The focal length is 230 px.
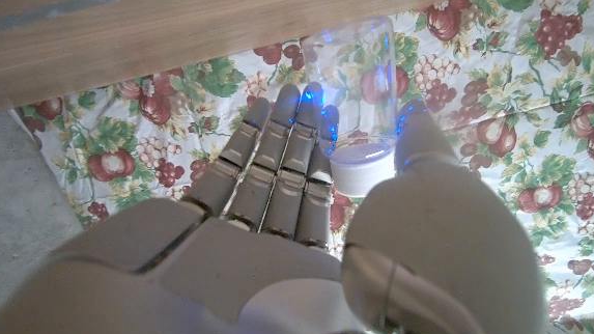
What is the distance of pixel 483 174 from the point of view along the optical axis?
0.47 meters

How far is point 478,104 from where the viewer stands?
0.45 meters

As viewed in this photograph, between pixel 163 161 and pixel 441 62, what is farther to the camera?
pixel 163 161

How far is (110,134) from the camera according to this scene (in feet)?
1.62

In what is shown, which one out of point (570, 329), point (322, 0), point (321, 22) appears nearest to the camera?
point (322, 0)

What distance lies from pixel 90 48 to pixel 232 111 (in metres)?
0.22

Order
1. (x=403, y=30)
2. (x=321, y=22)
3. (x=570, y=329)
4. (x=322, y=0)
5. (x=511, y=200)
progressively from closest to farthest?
(x=322, y=0), (x=321, y=22), (x=403, y=30), (x=511, y=200), (x=570, y=329)

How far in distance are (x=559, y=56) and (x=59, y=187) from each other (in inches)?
41.94

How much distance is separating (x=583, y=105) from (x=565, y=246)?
29.0 cm

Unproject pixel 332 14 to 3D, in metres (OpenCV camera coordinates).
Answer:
(0.055, -0.215, 0.360)

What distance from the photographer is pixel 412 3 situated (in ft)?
1.29

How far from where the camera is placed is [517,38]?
0.43 m

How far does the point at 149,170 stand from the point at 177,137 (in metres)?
0.09

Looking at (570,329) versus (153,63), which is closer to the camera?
(153,63)

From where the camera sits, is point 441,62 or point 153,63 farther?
point 441,62

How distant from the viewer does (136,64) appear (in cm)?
38.6

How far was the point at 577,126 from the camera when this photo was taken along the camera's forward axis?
1.475 feet

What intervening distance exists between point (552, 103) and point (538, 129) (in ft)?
0.17

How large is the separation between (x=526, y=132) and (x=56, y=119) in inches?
37.50

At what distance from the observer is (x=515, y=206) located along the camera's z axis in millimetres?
483

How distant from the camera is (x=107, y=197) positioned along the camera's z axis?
521mm

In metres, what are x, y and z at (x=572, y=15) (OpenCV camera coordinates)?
(0.525, -0.266, 0.425)

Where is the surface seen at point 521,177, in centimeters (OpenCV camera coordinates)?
(48.3, 2.2, 47.1)
